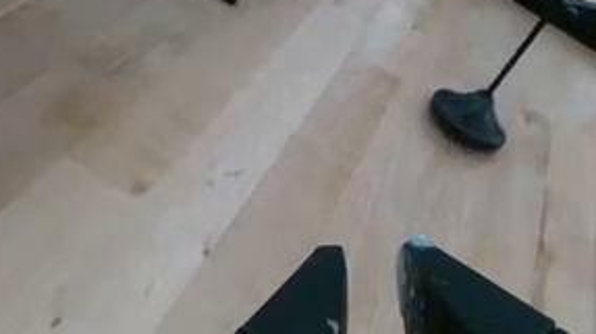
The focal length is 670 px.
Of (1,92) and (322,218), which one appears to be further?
(322,218)

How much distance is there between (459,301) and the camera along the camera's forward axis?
8.2 centimetres

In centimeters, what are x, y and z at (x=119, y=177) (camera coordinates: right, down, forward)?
(-9.7, 0.5, 36.8)

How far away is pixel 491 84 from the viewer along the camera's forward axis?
0.609 metres

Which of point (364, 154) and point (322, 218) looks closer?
point (322, 218)

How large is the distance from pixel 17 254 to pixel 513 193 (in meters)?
0.354

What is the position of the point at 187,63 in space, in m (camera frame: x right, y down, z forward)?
(-0.074, -0.070, 0.454)

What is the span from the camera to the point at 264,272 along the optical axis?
1.200ft

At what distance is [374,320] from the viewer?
1.230ft

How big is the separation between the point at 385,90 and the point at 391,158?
7.7 centimetres

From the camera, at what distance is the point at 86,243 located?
1.090ft

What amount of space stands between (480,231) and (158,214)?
0.226 meters

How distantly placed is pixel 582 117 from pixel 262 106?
13.78 inches

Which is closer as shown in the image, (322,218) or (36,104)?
(36,104)

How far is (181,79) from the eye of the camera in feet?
1.447

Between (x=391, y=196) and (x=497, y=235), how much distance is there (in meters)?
0.084

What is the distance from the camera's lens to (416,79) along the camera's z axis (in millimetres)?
560

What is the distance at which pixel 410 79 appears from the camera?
0.555m

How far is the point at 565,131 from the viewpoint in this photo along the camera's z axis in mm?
607

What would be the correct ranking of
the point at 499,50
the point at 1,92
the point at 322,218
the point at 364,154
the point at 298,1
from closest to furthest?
1. the point at 1,92
2. the point at 322,218
3. the point at 364,154
4. the point at 298,1
5. the point at 499,50

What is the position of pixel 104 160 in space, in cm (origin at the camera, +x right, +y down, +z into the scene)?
(-10.6, -0.4, 37.2)

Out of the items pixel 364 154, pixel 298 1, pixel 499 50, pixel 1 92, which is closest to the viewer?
pixel 1 92

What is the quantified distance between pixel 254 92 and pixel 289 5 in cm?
12.8
